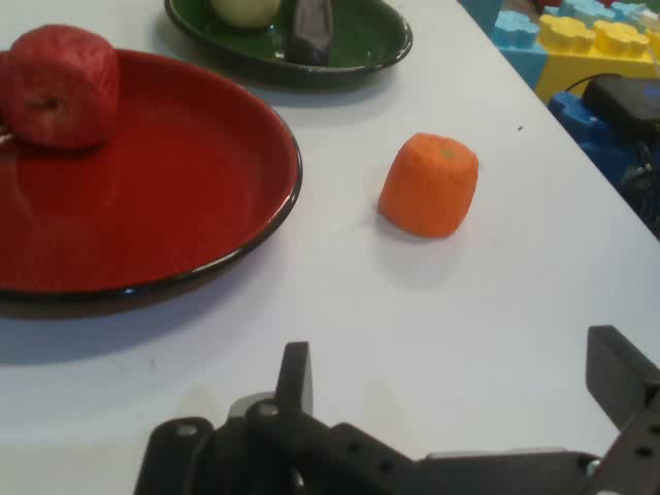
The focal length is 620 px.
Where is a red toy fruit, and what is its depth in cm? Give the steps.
Location: (58, 85)
Edges: (60, 25), (60, 149)
Apparent span = 149 - 25 = 124 px
Physical span: about 7.5 cm
Distance from the camera = focal length * physical span / apparent span = 620 * 7.5 / 124 = 37.5 cm
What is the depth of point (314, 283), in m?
0.356
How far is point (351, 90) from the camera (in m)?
0.546
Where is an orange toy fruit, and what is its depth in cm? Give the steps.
Location: (429, 186)
Edges: (411, 234), (449, 138)
Apparent span = sqrt((449 - 411)^2 + (234 - 138)^2) = 103 px
Physical span: about 6.8 cm
Distance from the camera = focal length * physical span / apparent span = 620 * 6.8 / 103 = 40.9 cm
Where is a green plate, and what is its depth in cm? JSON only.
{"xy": [361, 46], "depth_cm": 60.5}
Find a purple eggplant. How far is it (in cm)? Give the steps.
Location: (308, 30)
Edges: (292, 29), (332, 34)
Apparent span = sqrt((332 - 292)^2 + (34 - 29)^2) = 40 px
Physical span: about 3.4 cm
Distance from the camera = focal length * physical span / apparent span = 620 * 3.4 / 40 = 52.7 cm
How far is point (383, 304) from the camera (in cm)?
35.3
